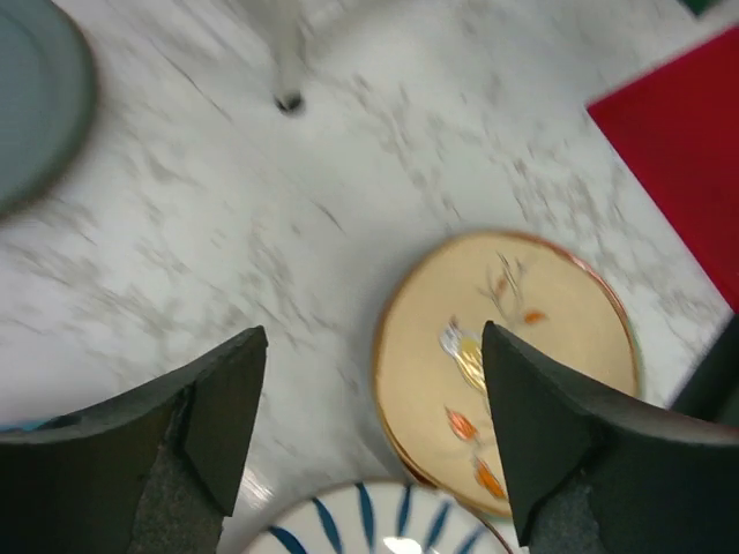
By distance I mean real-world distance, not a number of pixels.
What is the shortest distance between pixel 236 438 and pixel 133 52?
1.285 feet

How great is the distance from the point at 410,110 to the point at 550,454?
0.37 m

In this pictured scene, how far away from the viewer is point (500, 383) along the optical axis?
12.7cm

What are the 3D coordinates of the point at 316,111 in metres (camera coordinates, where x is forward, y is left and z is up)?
(0.393, 0.051, 0.146)

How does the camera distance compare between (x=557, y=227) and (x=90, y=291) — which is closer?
(x=90, y=291)

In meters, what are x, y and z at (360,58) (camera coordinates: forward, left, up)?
(0.413, 0.014, 0.202)

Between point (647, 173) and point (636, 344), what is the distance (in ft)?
0.59

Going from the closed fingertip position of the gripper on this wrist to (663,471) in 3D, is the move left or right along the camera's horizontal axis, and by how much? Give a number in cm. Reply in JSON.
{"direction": "right", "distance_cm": 3.7}

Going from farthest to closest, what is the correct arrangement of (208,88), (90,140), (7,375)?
(208,88)
(90,140)
(7,375)

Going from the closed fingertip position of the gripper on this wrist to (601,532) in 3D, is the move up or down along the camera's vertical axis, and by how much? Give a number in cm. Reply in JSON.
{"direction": "down", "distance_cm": 2.3}

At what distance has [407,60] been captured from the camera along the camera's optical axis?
0.42m

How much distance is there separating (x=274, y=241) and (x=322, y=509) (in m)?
0.20

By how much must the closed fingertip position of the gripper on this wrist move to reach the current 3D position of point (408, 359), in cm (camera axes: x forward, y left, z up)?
(17.4, -2.5, -3.9)

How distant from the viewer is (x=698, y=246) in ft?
1.35

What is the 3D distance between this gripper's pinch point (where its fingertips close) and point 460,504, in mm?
191

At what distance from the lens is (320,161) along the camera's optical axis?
0.38m

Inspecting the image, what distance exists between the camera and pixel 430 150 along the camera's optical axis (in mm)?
400

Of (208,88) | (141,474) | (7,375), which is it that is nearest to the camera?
(141,474)

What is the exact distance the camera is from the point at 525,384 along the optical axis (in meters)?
0.10

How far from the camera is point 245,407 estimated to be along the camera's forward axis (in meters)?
0.13

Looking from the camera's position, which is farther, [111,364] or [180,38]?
[180,38]

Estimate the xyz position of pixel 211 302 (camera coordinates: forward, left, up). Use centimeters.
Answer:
(34.3, 12.4, -1.9)

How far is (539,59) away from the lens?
1.447ft

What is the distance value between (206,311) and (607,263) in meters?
0.34

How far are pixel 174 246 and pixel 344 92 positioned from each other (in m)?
0.20

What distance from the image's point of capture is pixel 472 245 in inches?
13.56

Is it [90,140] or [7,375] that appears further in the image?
[90,140]
